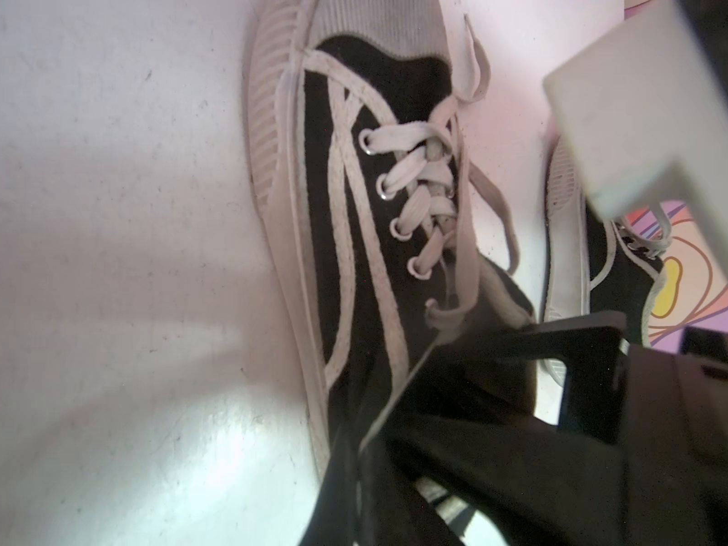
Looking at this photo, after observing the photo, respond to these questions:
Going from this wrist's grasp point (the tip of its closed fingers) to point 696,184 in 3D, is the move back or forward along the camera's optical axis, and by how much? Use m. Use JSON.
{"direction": "back", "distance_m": 0.037}

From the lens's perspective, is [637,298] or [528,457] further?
[637,298]

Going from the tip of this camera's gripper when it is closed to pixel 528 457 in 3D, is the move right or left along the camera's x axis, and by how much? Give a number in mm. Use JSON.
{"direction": "right", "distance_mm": 41}

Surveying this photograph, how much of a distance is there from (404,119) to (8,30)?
114 mm

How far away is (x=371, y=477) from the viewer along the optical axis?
72mm

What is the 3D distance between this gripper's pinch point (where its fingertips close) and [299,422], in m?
0.052

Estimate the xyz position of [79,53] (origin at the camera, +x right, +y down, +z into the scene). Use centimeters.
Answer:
(-8.4, -6.1, 8.6)

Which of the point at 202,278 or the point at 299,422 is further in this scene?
the point at 299,422

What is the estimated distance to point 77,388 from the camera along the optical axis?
0.089 metres

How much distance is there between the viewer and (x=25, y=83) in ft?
0.259

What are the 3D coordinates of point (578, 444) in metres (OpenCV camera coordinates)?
(0.046, 0.035, 0.068)

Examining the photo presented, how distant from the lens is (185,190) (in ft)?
0.344

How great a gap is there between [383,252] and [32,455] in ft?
0.376

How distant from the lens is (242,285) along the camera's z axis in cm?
11.9

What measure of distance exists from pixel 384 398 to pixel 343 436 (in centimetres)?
1.5

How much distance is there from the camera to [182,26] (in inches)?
4.04

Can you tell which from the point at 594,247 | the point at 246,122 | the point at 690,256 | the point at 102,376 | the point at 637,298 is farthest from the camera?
the point at 690,256

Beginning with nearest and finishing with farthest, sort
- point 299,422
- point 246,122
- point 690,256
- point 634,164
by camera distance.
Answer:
point 634,164
point 246,122
point 299,422
point 690,256

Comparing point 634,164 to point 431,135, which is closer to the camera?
point 634,164

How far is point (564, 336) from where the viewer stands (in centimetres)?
11.9

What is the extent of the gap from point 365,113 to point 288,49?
0.098 feet

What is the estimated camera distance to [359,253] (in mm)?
96

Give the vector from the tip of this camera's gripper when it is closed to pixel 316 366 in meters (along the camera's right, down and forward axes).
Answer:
(-0.012, -0.021, 0.004)

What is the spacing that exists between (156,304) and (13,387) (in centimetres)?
3.8

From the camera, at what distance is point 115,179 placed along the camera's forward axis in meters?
0.092

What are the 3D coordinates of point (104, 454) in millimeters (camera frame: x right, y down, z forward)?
(-82, 54, 93)

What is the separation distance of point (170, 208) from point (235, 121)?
0.040 meters
